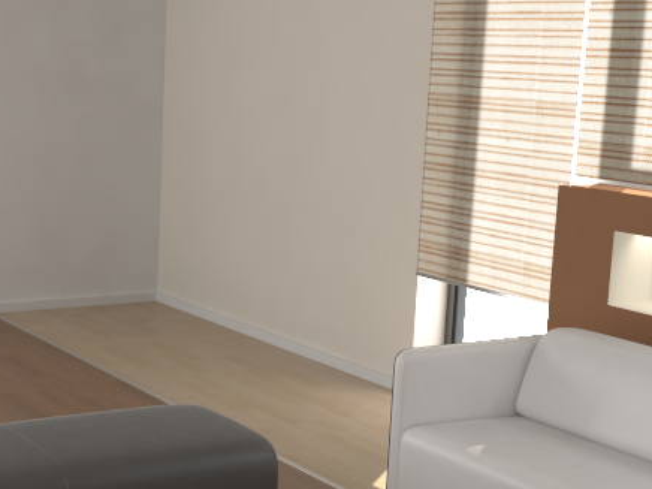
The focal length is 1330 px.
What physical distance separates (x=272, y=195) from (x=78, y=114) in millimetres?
1548

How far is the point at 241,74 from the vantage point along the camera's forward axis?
8.11 metres

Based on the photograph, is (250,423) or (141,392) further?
(141,392)

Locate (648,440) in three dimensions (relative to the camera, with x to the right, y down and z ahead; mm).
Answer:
(1114, 685, 4765)

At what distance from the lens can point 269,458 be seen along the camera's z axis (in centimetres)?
482

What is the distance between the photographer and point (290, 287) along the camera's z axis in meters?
7.78

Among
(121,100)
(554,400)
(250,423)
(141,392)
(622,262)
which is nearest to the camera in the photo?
(554,400)

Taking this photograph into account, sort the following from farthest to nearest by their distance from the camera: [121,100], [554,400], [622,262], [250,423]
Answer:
[121,100] > [250,423] > [622,262] > [554,400]

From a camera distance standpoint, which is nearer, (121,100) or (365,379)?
(365,379)

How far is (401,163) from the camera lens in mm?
6922

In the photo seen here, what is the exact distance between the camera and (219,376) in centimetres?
709

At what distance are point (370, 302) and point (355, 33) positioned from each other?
4.74 ft

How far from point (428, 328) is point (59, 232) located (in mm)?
2837

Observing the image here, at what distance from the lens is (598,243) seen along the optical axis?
18.9 ft

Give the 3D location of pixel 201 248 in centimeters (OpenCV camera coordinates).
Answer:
(-81, 3, 858)

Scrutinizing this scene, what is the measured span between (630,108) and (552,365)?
3.97 feet

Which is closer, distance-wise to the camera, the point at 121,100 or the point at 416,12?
the point at 416,12

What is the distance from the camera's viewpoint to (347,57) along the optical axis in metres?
7.25

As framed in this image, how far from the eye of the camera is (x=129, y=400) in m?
6.50

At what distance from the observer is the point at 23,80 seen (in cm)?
827

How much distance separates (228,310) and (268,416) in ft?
6.74

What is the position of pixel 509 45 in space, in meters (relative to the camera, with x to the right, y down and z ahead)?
(0.83, -0.91, 6.24)

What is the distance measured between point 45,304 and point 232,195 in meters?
1.47
